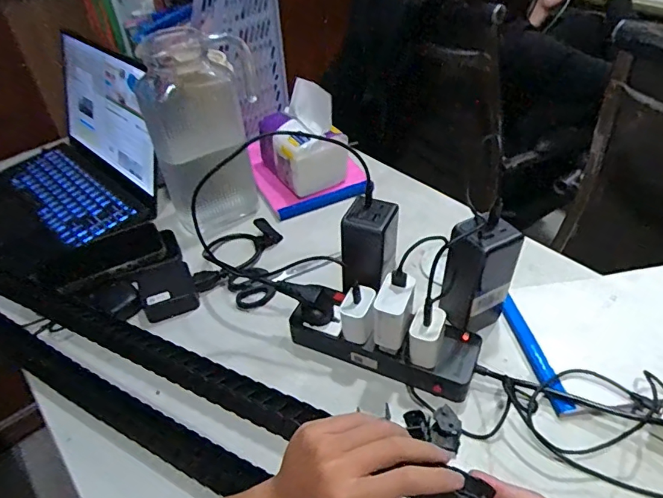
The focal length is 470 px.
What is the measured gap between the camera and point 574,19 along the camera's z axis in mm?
1237

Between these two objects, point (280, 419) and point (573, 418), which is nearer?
point (280, 419)

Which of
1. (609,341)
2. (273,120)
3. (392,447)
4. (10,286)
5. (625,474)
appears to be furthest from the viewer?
(273,120)

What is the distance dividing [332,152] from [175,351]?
40.8 cm

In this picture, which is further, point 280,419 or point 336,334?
point 336,334

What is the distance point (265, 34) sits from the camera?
808mm

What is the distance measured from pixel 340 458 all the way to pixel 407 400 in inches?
7.62

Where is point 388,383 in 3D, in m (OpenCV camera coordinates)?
(0.060, 0.143, 0.497)

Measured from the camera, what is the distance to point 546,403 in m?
0.479

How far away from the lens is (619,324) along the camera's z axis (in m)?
0.536

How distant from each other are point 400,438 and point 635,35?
2.332 feet

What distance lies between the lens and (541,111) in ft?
3.343

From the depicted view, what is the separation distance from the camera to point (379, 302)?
17.21 inches

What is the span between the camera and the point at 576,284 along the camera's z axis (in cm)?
58.0

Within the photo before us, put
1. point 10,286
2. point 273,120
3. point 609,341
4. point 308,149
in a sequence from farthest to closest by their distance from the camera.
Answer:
point 273,120, point 308,149, point 10,286, point 609,341

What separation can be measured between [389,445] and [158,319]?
0.374 metres

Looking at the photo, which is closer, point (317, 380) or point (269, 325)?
point (317, 380)

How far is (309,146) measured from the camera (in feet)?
2.285

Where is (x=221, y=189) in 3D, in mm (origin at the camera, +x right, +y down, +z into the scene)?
(-170, -91, 721)

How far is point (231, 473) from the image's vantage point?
0.411 m

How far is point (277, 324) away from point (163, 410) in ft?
0.519

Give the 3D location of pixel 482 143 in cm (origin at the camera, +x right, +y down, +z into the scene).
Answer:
(32.1, -22.5, 102.9)

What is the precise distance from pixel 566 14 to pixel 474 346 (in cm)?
112.2
